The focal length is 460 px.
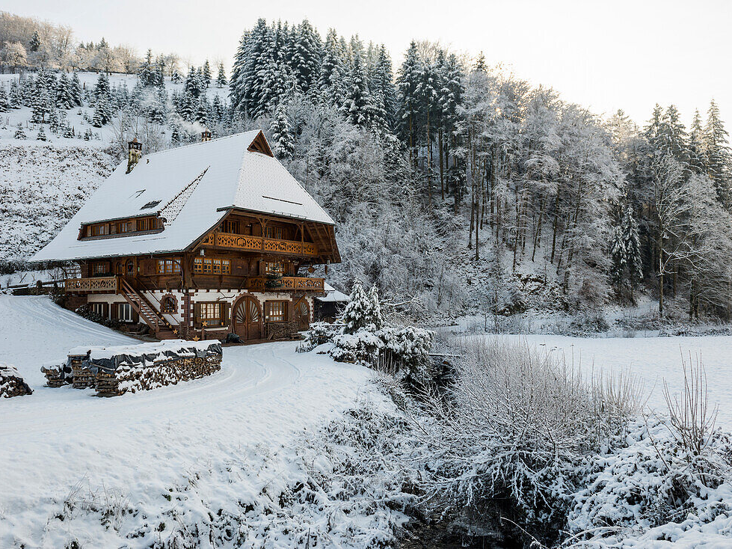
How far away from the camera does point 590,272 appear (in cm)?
3824

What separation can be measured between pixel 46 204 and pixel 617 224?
184 ft

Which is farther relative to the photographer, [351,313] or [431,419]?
[351,313]

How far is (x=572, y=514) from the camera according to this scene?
819cm

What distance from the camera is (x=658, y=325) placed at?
30642mm

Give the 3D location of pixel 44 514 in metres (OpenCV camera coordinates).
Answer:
(-4.64, 3.47, 6.71)

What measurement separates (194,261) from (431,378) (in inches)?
533

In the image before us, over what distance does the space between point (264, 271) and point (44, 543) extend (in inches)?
856

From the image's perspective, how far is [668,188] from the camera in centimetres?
3945

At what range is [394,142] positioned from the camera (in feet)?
144

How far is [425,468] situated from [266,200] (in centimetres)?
1912

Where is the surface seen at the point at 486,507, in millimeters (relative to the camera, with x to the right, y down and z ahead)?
(2519, 4875, 9725)

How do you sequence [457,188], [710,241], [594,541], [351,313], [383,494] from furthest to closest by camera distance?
[457,188], [710,241], [351,313], [383,494], [594,541]

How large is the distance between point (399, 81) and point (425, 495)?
4840cm

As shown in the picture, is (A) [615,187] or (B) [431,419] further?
(A) [615,187]

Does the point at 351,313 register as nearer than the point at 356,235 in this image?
Yes

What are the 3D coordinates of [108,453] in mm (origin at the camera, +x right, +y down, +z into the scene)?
(-4646, 3224, 8371)

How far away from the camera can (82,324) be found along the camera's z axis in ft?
84.5

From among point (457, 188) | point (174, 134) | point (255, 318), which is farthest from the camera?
point (174, 134)

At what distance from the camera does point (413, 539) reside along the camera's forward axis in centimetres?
905

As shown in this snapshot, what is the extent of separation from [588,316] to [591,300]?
3600 mm

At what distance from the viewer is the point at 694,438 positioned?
7176 millimetres

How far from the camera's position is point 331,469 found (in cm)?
1055
